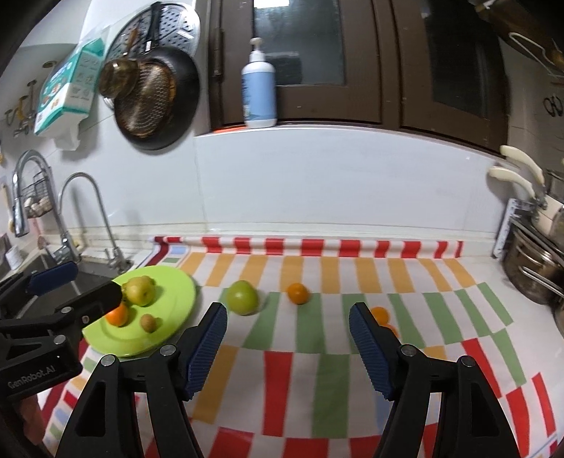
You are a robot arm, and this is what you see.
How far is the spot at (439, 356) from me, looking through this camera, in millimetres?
Around 202mm.

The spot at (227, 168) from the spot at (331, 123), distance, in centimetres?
Around 22.6cm.

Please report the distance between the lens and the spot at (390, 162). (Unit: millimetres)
Around 369mm.

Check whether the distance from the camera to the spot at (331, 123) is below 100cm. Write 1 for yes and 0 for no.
1

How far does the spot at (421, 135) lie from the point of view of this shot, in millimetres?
Around 382mm.

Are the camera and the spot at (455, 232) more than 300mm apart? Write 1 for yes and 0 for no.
1

